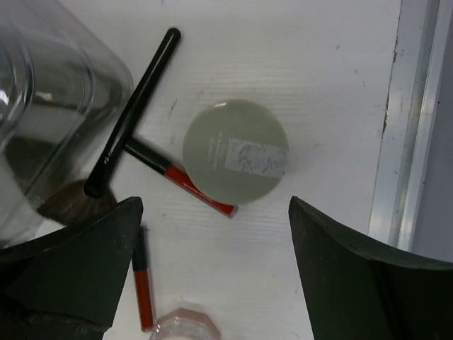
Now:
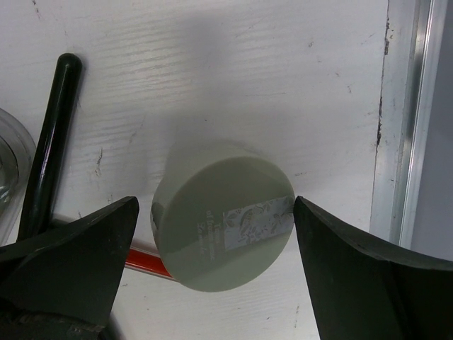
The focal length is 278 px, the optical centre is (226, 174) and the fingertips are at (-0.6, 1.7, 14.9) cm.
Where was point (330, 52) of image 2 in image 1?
[351, 55]
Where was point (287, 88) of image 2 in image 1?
[316, 76]
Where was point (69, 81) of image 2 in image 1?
[170, 45]
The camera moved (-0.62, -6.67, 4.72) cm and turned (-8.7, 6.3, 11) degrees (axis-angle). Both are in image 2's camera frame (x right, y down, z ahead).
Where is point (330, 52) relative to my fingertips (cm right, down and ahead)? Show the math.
In image 1: (351, 55)
Lens distortion: small
Without the rotation = (351, 55) rotated by (8.7, -6.3, -11) degrees = (295, -13)
Parallax in y = -13 - 52 = -65 px
Pixels from centre = -13 - 174 = -187 px
Depth = (focal length · move down - pixels from centre · move ahead) / parallax = (278 · (-6.67) - (-187) · 4.72) / (-65) = (-1854.26 - (-882.64)) / (-65) = -971.62 / (-65) = 14.9 cm
Right of the camera = (x - centre x) · depth / focal length = (330 - 226) · 14.9 / 278 = 5.6 cm
Down from the camera = (y - centre y) · depth / focal length = (52 - 174) · 14.9 / 278 = -6.5 cm
Offset = (right, down, depth) - fingertips = (5.6, -6.5, 14.9) - (-0.6, 1.7, 14.9) = (6.2, -8.2, 0.0) cm
Is that point where the fingertips would close? no
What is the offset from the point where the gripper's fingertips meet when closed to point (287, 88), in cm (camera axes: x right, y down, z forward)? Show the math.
In image 1: (316, 76)
Lens distortion: small
Without the rotation = (316, 76) rotated by (8.7, -6.3, -11) degrees = (263, 15)
Parallax in y = 15 - 88 = -73 px
Pixels from centre = 15 - 174 = -159 px
Depth = (focal length · move down - pixels from centre · move ahead) / parallax = (278 · (-6.67) - (-159) · 4.72) / (-73) = (-1854.26 - (-750.48)) / (-73) = -1103.78 / (-73) = 15.1 cm
Right of the camera = (x - centre x) · depth / focal length = (287 - 226) · 15.1 / 278 = 3.3 cm
Down from the camera = (y - centre y) · depth / focal length = (88 - 174) · 15.1 / 278 = -4.7 cm
Offset = (right, down, depth) - fingertips = (3.3, -4.7, 15.1) - (-0.6, 1.7, 14.9) = (3.9, -6.4, 0.2) cm
Is that point where the fingertips would close? no
